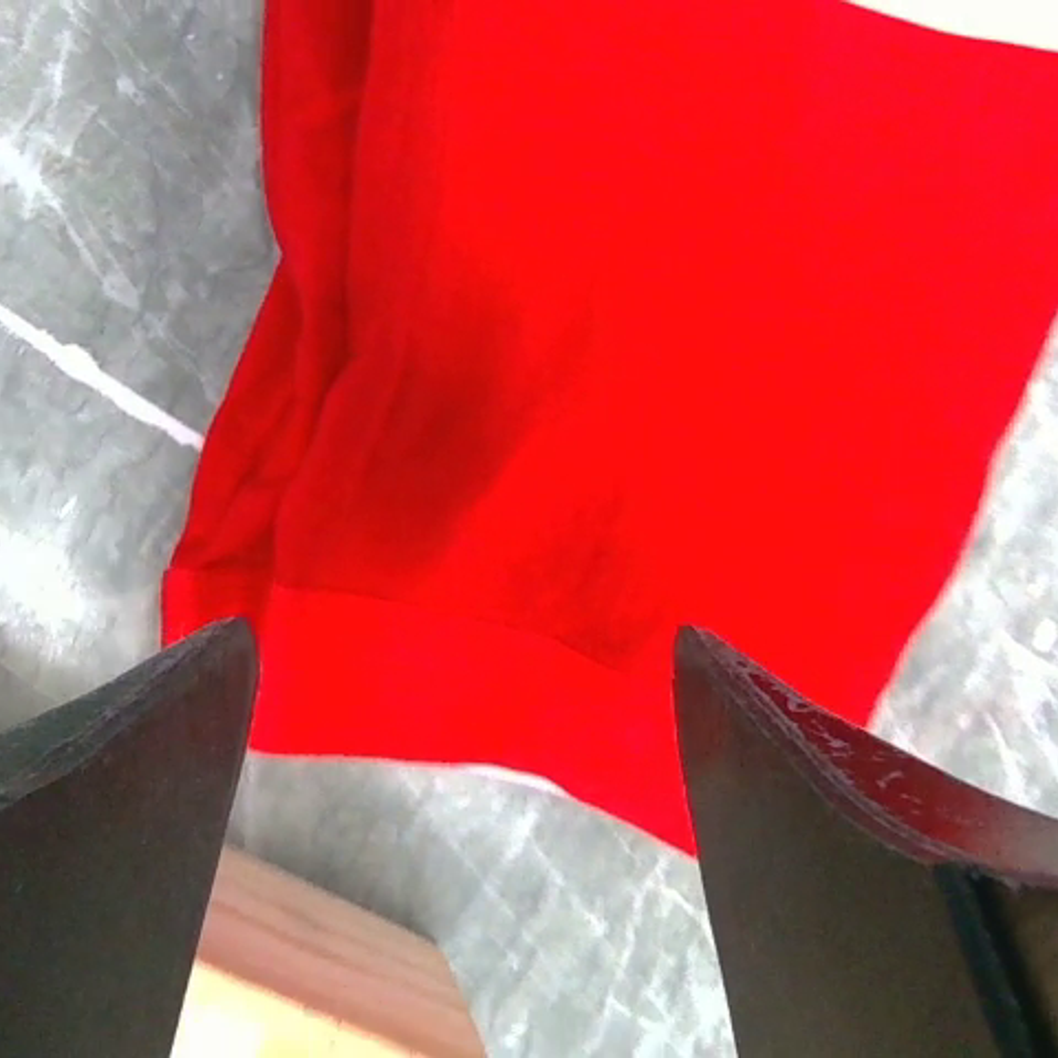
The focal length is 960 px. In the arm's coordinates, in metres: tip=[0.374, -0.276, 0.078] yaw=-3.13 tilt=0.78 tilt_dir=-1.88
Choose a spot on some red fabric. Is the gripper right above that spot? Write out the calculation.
Red fabric: at (686, 232)
Where the gripper would land: (395, 578)
Gap right in the picture ≈ 0.063 m
Gap up in the picture ≈ 0.073 m
Picture right, in the arm's axes = (cos(yaw), sin(yaw)) = (cos(-3.13), sin(-3.13)) = (-1.000, -0.012)
Picture up, in the arm's axes = (-sin(yaw), cos(yaw)) = (0.012, -1.000)
Move = gap right × picture right + gap up × picture up = 0.063 × (-1.000, -0.012) + 0.073 × (0.012, -1.000) = (-0.062, -0.074) m
Target = tip + move = (0.374, -0.276) + (-0.062, -0.074) = (0.312, -0.350) m
Length of the move = √((-0.062)² + (-0.074)²) = 0.097 m
Lined up (within 0.02 m)? 0.097 ≥ 0.02, so no
